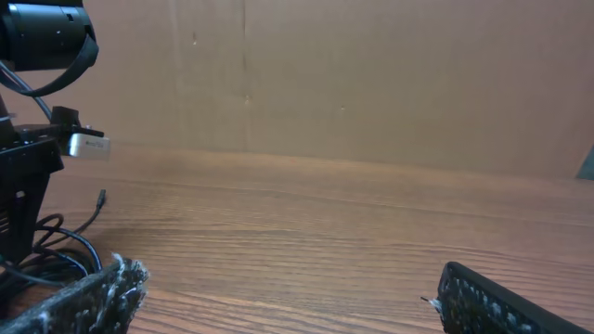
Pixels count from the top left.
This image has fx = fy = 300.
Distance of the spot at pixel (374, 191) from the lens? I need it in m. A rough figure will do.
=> 0.52 m
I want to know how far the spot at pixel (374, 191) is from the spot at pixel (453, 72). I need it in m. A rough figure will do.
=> 0.26 m
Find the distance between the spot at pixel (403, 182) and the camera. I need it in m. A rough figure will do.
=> 0.55 m
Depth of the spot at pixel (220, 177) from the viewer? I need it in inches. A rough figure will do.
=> 21 in
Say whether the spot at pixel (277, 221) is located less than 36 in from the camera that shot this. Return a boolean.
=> true
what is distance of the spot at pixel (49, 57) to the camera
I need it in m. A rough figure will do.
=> 0.24 m
